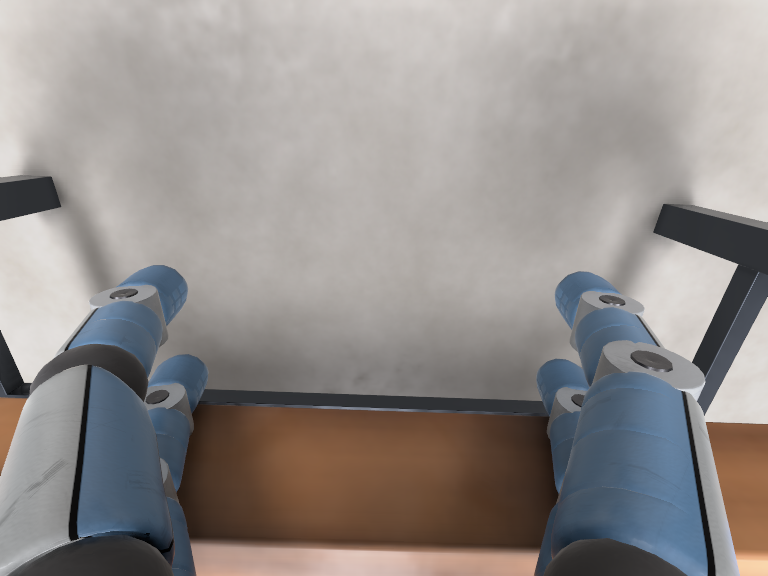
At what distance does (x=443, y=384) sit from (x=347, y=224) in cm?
54.4

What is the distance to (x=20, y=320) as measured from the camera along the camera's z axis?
0.954 metres

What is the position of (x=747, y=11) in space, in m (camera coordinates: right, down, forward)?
(0.699, -0.532, 0.678)

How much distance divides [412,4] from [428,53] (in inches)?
3.41

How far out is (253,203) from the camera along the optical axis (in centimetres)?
82.7

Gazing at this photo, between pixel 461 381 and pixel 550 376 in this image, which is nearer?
pixel 550 376

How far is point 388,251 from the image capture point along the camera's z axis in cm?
87.4

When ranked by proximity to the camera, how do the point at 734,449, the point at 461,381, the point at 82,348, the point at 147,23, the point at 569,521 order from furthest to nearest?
the point at 461,381 → the point at 147,23 → the point at 734,449 → the point at 82,348 → the point at 569,521

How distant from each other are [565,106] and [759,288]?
49.3 centimetres

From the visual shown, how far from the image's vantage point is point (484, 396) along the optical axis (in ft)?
3.463

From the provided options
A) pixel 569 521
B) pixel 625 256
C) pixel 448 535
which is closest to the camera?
pixel 569 521

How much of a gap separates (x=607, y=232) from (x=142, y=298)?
979mm

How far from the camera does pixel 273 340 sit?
978 mm

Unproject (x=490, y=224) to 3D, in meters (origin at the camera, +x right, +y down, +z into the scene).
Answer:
(0.256, -0.152, 0.846)

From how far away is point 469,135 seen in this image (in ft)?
2.518

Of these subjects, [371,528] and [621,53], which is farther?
[621,53]

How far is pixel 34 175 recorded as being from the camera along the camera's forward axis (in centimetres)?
80.3

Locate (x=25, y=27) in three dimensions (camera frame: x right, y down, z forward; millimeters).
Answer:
(-702, -510, 691)

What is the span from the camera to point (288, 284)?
35.83 inches

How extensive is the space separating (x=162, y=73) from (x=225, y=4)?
0.617 feet

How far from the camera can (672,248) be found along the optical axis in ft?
2.852

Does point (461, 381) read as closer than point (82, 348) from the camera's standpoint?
No
